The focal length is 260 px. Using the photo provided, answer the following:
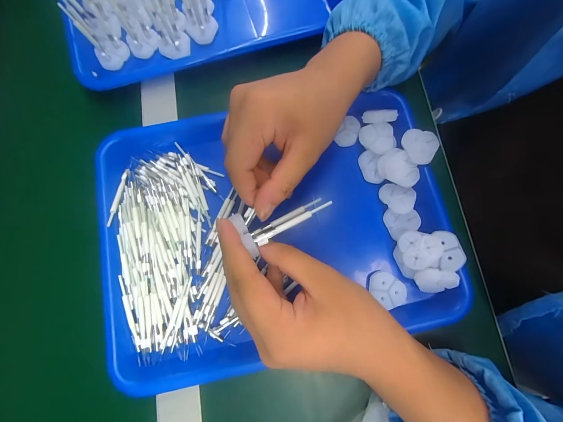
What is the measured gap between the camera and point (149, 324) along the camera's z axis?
0.241m

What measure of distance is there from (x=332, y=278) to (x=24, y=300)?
84.6cm

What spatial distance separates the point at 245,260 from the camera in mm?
173

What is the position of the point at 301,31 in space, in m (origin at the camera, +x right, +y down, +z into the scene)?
(0.024, -0.209, 0.305)

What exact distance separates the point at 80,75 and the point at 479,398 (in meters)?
0.461

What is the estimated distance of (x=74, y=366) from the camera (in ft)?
2.331

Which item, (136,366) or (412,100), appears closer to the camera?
(136,366)

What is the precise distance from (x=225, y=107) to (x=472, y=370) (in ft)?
1.191

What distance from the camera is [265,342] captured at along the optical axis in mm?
165

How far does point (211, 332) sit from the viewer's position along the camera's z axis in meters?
0.248

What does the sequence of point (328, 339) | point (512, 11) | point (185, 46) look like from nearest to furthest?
point (328, 339) → point (512, 11) → point (185, 46)

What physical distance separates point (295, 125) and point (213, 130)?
0.405ft

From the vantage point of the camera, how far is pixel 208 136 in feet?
0.941

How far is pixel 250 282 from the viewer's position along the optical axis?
0.167m

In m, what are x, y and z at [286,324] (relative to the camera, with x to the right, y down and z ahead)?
(0.003, 0.070, 0.161)

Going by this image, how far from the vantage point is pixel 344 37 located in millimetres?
238

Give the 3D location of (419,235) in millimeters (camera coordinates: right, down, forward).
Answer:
(133, 23, 251)

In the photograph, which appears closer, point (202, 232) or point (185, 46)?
point (202, 232)

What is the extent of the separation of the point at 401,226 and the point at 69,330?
862 mm

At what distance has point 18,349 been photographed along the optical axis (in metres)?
0.630

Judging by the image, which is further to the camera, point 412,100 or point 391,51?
point 412,100

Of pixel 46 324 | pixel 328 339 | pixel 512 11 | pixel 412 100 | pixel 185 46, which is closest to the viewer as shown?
pixel 328 339

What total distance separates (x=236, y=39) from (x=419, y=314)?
0.370m
